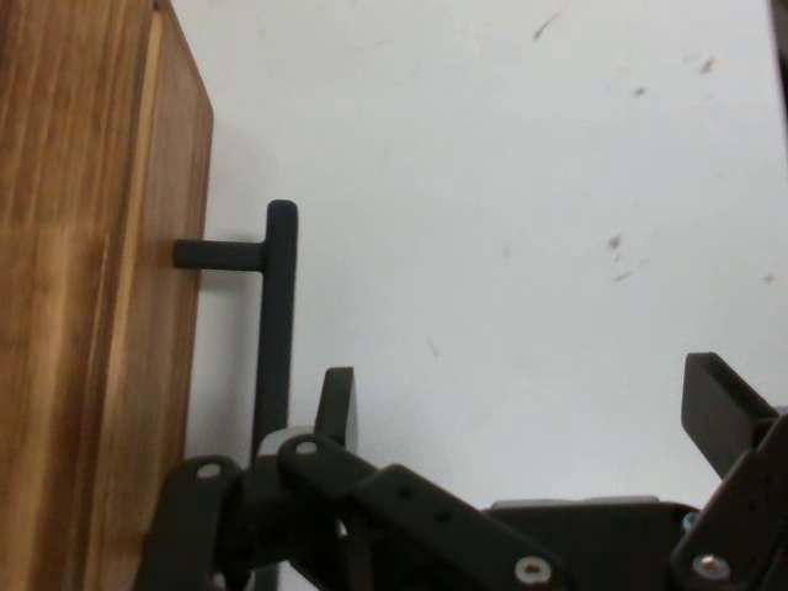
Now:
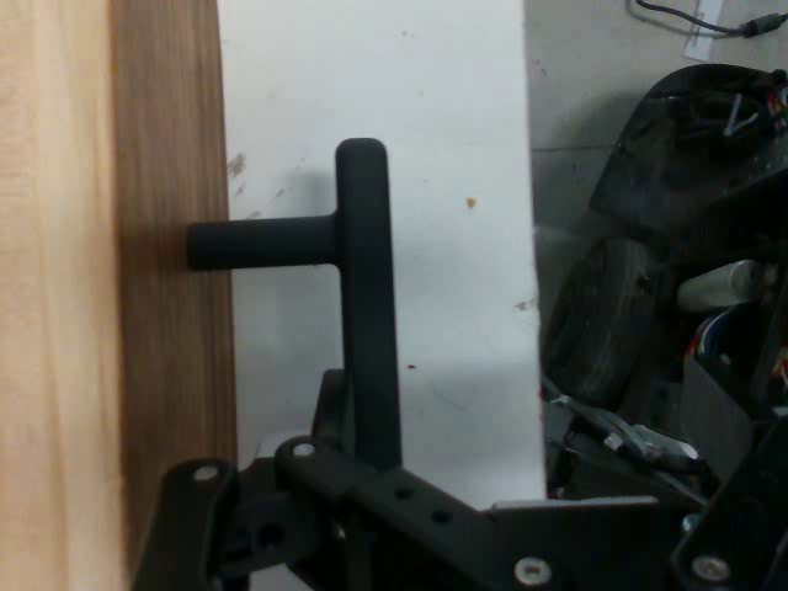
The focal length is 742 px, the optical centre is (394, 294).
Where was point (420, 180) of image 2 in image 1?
[733, 267]
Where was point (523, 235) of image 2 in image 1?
out of view
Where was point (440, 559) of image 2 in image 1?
on the gripper
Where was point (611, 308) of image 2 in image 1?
hidden
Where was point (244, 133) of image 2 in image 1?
[619, 228]
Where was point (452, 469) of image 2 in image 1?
hidden
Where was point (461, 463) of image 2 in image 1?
hidden
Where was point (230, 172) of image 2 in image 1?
[610, 252]
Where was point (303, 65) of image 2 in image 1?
[656, 191]
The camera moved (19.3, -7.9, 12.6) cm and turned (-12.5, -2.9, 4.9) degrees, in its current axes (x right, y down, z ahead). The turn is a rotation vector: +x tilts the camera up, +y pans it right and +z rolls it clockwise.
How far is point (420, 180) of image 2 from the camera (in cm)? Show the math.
In image 1: (733, 267)
Lens distortion: small
Without the rotation = (733, 267) rotated by (12.5, 2.9, -4.9) degrees = (782, 65)
Parallax in x = 782 - 420 = 362 px
Pixels from centre = 782 - 394 = 388 px
Depth = (focal length * move right - pixels from centre * move ahead) / parallax = (742 * 19.3 - 388 * 12.6) / 362 = (14320.6 - 4888.8) / 362 = 9431.8 / 362 = 26.1 cm
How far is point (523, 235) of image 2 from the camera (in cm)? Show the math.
In image 1: out of view, so can't triangulate
Depth ≈ 26.5 cm
